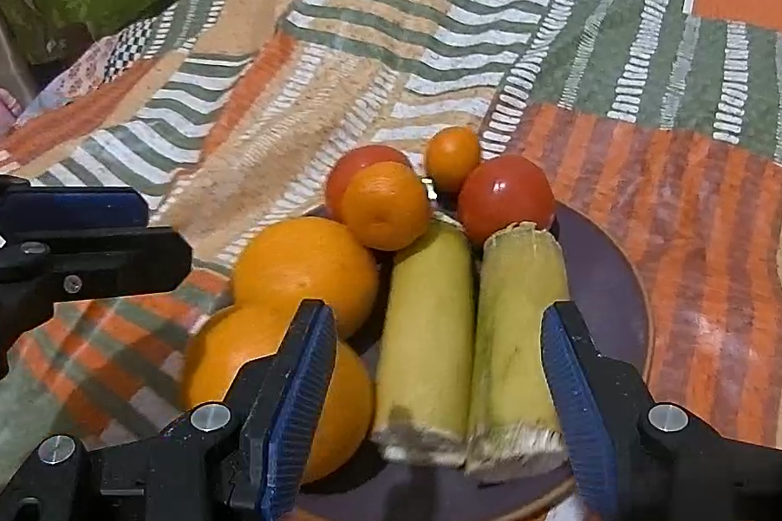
will need to grip the small orange at (385, 200), how wide is it
Report lengths in mm.
36
How far away from the viewer does the dark plate at (380, 501) sit, in mm?
163
